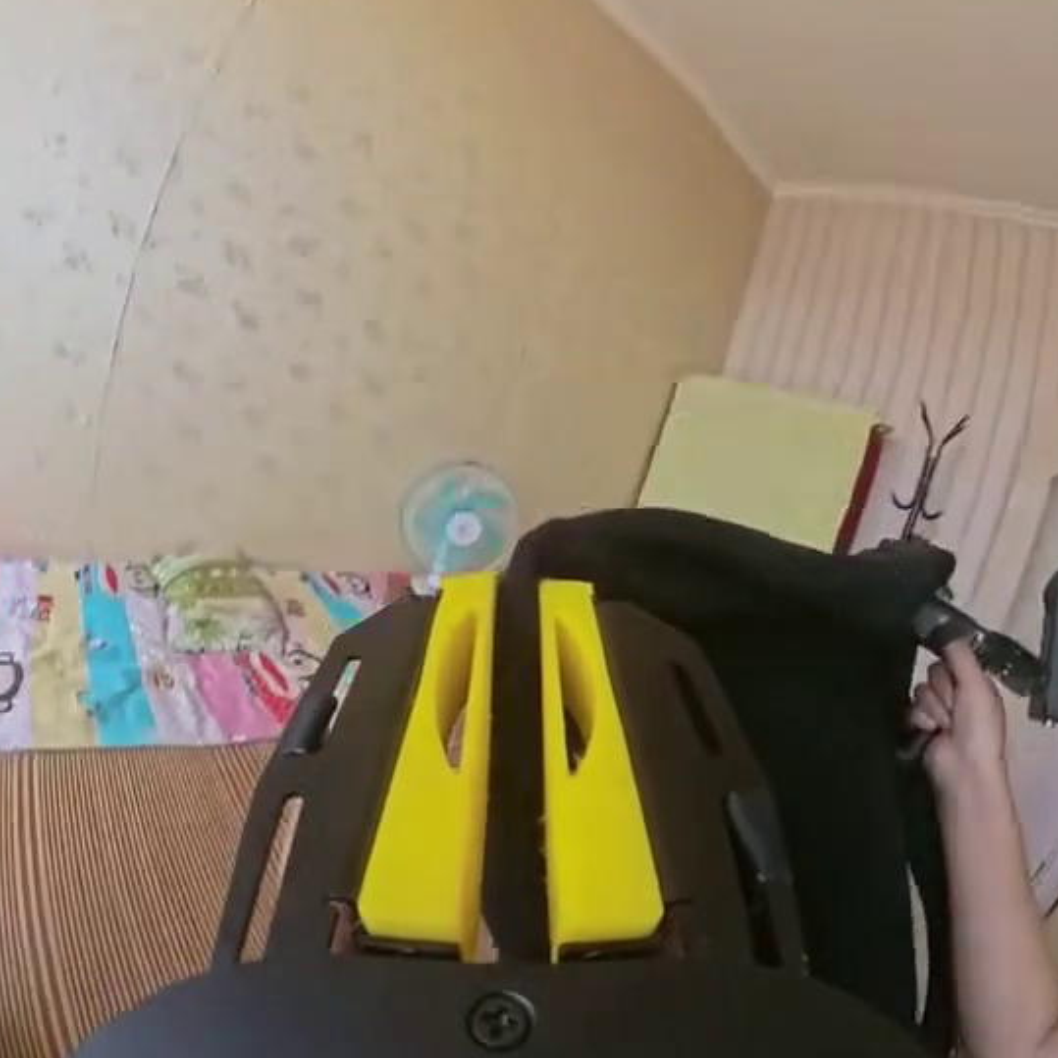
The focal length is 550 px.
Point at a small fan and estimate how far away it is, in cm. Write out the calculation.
Pixel: (462, 515)
Edge pixels: (404, 530), (515, 508)
Size in pixels = sqrt((515 - 404)**2 + (530 - 508)**2) = 113 px
Real size ~ 41.5 cm
Distance = focal length * real size / size in pixels = 550 * 41.5 / 113 = 202.0 cm
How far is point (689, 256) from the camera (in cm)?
278.6
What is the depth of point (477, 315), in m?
2.109
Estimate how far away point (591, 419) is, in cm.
276.5
